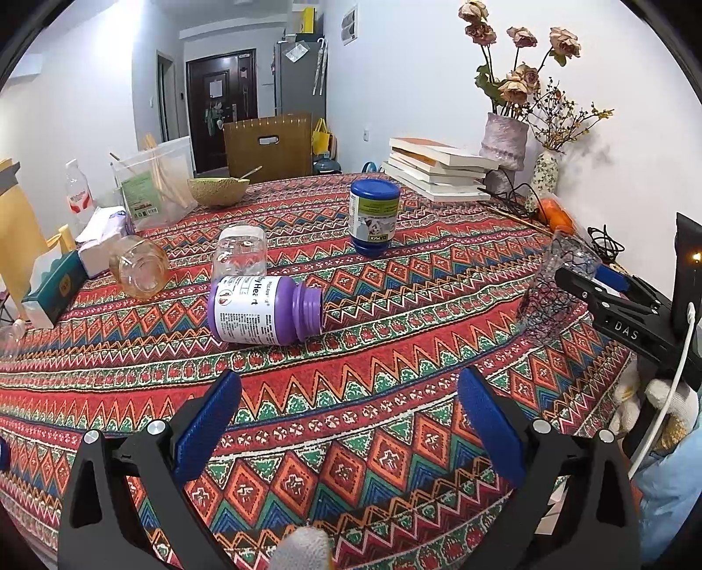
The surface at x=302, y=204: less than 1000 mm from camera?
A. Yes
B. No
A. Yes
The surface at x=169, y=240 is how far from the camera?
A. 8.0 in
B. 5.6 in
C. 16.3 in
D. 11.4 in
C. 16.3 in
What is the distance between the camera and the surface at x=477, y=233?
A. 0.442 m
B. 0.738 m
A. 0.442 m
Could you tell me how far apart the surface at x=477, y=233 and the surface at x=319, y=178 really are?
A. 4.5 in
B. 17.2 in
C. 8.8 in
B. 17.2 in
